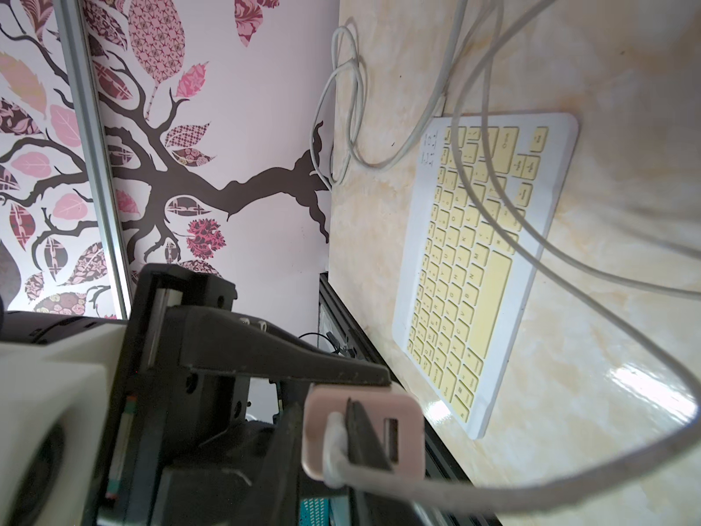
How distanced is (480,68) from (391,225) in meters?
0.19

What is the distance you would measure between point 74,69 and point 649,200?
0.69 m

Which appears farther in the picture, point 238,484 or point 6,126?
point 6,126

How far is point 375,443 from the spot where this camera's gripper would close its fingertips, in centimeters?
2.5

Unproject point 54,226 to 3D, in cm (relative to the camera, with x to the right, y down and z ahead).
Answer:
(-55.9, -6.4, 49.4)

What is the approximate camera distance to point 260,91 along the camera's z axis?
0.56m

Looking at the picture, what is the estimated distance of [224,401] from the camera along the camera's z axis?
14.2 centimetres

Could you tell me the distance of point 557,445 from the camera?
0.692ft

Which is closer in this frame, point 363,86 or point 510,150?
point 510,150

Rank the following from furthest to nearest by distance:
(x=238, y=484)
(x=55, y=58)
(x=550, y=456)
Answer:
(x=55, y=58)
(x=550, y=456)
(x=238, y=484)

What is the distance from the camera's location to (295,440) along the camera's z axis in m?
0.08

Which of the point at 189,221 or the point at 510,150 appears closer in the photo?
the point at 510,150

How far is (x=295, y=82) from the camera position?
0.58m

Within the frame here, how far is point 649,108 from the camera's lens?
15.7 cm

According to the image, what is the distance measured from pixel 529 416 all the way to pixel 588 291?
0.10m

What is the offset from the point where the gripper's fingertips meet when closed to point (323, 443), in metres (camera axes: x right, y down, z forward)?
(0.000, 0.009, 0.005)

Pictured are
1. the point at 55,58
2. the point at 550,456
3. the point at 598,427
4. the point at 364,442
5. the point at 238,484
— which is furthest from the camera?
the point at 55,58

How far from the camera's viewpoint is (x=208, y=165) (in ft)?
1.86

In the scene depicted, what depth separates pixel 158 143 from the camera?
52.2cm

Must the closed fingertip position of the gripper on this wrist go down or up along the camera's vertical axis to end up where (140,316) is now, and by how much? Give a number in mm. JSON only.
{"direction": "up", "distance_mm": 27}

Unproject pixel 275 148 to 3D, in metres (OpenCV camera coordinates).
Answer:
(-0.163, -0.227, 0.606)

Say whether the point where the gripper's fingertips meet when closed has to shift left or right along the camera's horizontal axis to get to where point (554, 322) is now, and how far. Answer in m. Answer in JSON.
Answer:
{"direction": "right", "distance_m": 0.140}

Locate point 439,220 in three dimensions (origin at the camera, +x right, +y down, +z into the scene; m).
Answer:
(0.085, -0.040, 0.298)

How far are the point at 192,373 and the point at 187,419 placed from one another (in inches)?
0.62

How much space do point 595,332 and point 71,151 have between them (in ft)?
2.41

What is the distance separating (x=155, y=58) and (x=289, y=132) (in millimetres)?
264

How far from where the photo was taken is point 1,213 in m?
0.46
